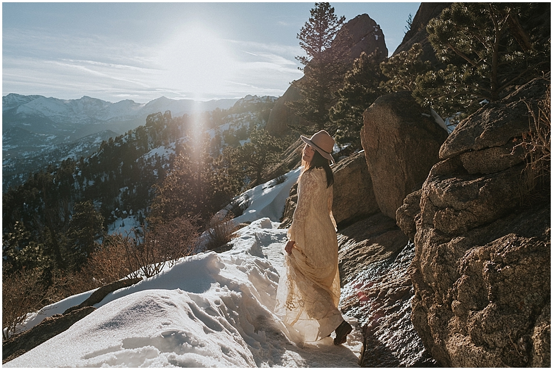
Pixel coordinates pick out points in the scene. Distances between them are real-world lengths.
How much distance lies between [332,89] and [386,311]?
20.6m

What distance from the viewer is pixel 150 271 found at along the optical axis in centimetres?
529

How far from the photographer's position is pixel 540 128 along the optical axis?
8.59 feet

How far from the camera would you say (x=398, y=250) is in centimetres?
495

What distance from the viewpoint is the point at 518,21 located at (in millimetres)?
5430

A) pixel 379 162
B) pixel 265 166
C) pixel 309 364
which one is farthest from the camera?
pixel 265 166

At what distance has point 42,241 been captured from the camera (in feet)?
113

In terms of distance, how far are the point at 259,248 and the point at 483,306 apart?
5.16 meters

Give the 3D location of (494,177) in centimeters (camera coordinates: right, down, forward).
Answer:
(176, -6, 292)

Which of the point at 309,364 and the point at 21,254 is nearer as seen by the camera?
the point at 309,364

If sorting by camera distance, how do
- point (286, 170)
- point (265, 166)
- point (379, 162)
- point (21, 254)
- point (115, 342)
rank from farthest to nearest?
1. point (265, 166)
2. point (286, 170)
3. point (21, 254)
4. point (379, 162)
5. point (115, 342)

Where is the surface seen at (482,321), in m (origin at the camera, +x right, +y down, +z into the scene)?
(1.34, 0.89, 2.36)

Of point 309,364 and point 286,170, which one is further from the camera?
point 286,170

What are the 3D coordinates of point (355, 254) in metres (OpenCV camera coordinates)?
(1.24, 1.08, 5.68)

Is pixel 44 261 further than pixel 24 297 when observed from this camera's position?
Yes

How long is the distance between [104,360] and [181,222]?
5.92 meters

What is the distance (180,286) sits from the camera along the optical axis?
387cm

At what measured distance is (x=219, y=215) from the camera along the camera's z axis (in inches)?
571

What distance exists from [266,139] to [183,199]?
1301 cm

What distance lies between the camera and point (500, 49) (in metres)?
6.24

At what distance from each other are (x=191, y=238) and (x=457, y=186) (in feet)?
17.9

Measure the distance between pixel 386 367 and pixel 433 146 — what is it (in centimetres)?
355

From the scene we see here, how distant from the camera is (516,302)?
2.21 meters
